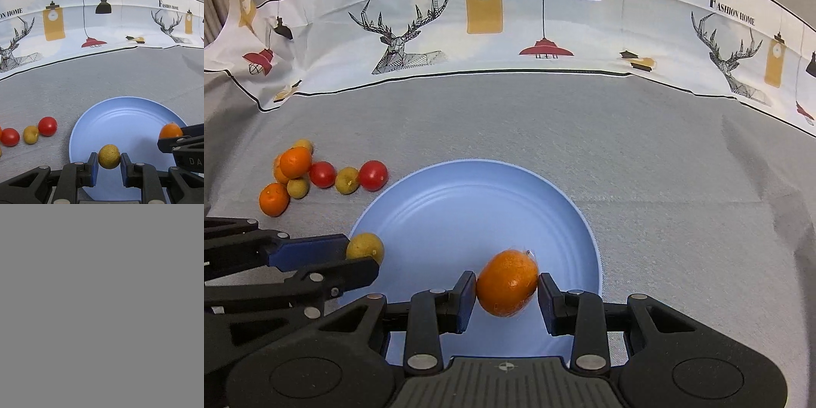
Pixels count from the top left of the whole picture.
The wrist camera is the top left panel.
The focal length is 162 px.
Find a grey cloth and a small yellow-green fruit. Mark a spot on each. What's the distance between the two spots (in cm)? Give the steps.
Grey cloth: pixel (136, 81), depth ≈ 35.7 cm
Small yellow-green fruit: pixel (109, 156), depth ≈ 14.4 cm
Offset in the image plane ≈ 13.2 cm
Depth offset = 35.7 - 14.4 = 21.3 cm
Straight-line distance = √(offset in the image plane² + depth offset²) = √(13.2² + 21.3²) = 25.1 cm
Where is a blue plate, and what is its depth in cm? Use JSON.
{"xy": [125, 122], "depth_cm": 27.2}
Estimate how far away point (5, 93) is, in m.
0.285
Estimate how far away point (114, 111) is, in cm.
27.7
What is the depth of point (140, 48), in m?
0.453
